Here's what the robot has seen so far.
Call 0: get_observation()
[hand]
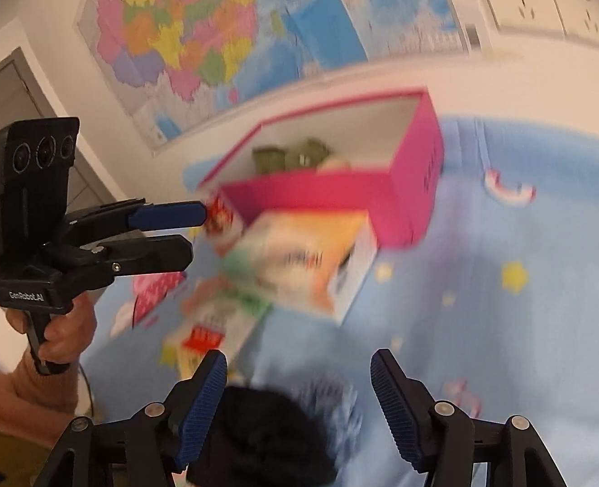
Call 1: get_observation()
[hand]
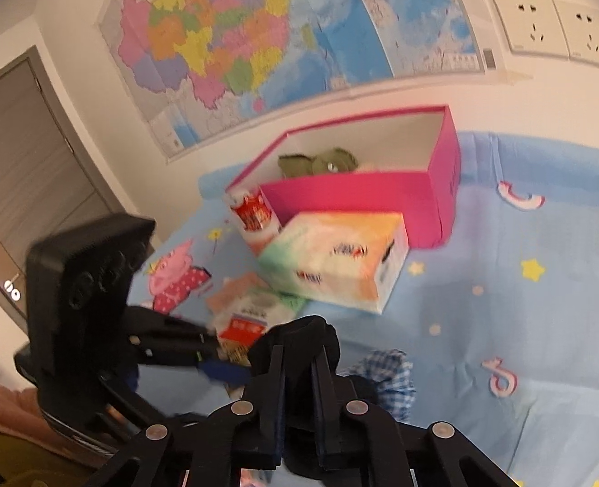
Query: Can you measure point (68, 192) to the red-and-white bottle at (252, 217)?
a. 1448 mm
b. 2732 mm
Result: a
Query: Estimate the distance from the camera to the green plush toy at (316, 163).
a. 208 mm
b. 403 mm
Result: b
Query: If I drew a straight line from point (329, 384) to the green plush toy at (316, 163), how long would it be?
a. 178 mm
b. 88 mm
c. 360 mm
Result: c
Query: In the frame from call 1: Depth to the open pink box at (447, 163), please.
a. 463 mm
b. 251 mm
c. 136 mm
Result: b
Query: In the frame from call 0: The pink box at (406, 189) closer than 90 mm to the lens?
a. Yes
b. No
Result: b
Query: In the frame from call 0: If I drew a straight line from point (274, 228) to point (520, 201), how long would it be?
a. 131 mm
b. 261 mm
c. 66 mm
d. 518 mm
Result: b
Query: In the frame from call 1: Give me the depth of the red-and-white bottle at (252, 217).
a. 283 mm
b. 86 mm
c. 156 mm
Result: a
